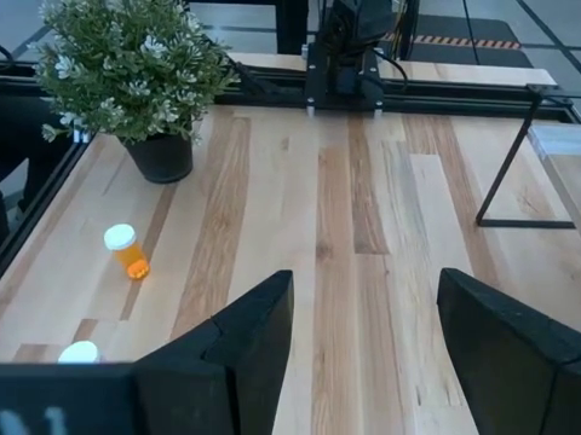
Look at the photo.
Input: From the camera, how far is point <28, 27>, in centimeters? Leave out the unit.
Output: 261.8
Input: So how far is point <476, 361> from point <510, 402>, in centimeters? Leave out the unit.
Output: 1.3
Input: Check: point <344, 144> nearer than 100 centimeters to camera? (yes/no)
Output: Yes.
